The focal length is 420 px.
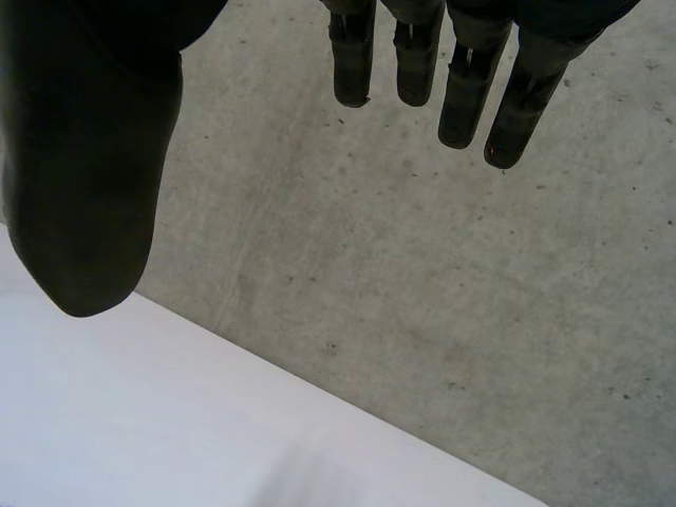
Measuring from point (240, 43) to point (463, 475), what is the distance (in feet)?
2.559

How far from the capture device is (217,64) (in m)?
0.708

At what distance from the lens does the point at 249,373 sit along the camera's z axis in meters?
0.666

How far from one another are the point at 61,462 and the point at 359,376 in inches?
17.23

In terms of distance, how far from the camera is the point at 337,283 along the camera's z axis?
69.7cm

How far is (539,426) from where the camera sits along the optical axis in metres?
0.648

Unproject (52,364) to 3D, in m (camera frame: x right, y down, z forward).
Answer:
(-0.341, 0.139, 0.498)

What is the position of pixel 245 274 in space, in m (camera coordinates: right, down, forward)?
(-0.155, 0.042, 0.730)

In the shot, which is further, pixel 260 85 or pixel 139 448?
pixel 260 85

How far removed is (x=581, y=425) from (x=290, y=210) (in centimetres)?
56.9

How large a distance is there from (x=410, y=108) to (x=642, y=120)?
1.069 ft

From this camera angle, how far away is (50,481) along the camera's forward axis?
35.6 centimetres

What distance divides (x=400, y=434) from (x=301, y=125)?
533 millimetres

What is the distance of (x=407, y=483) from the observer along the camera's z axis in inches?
21.80

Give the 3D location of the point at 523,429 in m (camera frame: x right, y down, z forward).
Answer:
(0.299, 0.284, 0.654)

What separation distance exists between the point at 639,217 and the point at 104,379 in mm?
757

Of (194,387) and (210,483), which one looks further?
(194,387)

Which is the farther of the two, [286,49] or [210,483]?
[286,49]

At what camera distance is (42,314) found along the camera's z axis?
591mm

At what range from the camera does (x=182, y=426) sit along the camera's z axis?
487 mm

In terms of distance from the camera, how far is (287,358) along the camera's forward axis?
0.727 metres
